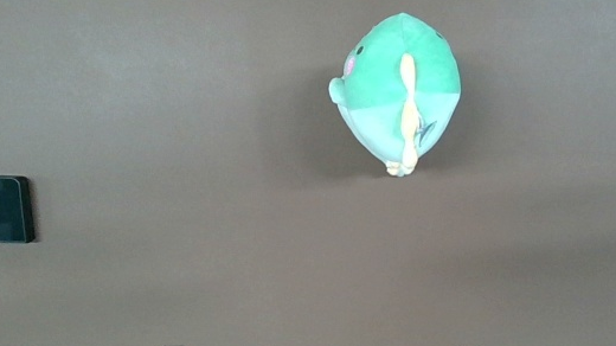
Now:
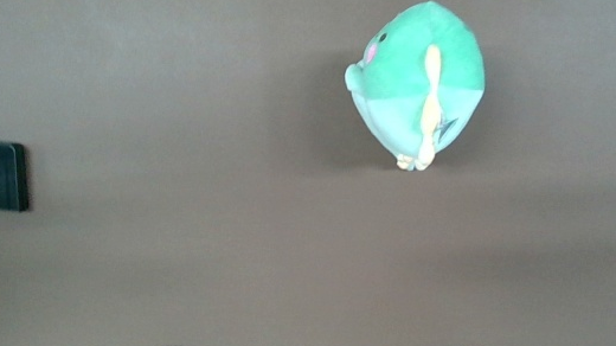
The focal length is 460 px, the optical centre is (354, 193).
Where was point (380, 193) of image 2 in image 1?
[373, 201]
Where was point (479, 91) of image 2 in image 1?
[455, 94]
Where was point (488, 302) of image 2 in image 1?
[487, 301]
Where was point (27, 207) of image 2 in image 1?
[34, 238]
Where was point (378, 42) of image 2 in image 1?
[356, 54]
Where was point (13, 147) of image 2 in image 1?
[18, 180]
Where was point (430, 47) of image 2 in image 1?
[404, 56]
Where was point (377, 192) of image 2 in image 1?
[370, 200]
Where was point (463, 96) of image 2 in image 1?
[440, 100]
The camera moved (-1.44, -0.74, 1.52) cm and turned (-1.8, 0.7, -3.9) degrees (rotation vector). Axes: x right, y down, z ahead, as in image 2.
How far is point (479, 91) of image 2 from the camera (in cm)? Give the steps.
In image 1: (455, 94)
Lens distortion: small
Corrected for the turn = (455, 94) rotated by (1.8, -0.7, 3.9) degrees = (457, 86)
Disparity in x = 457 - 479 = -22 px
Pixels from centre = 457 - 354 = 103 px
Depth = (focal length × move right - pixels from centre × move ahead) / disparity = (460 × (-1.44) - 103 × 1.52) / (-22) = (-662.4 - 156.56) / (-22) = -818.96 / (-22) = 37.2 cm
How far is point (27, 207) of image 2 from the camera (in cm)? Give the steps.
In image 1: (34, 238)
Lens distortion: small
Corrected for the turn = (34, 238) rotated by (1.8, -0.7, 3.9) degrees = (24, 202)
Disparity in y = 202 - 207 = -5 px, too small to triangulate
Estimated depth ≈ 56.3 cm
